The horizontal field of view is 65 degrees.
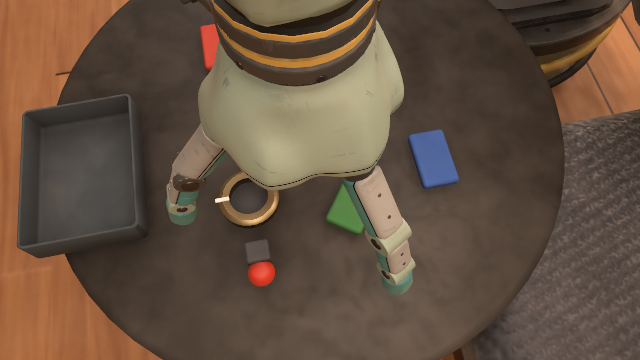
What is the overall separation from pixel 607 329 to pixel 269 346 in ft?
1.01

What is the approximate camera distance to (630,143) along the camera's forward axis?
0.54m

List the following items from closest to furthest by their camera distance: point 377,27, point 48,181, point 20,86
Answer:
point 377,27 → point 48,181 → point 20,86

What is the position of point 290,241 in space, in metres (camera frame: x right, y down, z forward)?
(-0.029, 0.060, 0.494)

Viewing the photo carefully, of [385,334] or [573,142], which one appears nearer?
[385,334]

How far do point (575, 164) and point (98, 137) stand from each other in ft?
1.66

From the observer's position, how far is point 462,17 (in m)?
0.60

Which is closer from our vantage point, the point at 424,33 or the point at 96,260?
the point at 96,260

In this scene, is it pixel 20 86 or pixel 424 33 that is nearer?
pixel 424 33

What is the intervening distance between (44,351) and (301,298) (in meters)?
0.66

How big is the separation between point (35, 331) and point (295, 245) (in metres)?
0.67

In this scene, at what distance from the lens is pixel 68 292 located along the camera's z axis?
3.053ft

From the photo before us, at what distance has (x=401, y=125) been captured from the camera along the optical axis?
21.48 inches

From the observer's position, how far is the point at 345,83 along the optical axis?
189 mm

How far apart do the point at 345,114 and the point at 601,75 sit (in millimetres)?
1124

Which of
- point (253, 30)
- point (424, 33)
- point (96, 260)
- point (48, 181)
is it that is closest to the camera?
point (253, 30)

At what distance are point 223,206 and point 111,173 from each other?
14.6 cm

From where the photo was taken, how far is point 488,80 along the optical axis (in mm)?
568

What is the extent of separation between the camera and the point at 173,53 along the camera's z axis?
1.927 feet

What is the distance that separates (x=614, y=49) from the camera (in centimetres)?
114.3

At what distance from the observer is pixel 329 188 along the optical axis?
516 millimetres

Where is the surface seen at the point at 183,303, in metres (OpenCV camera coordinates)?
(-0.127, 0.115, 0.471)

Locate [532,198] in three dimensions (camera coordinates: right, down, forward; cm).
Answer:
(21.5, 1.9, 51.0)
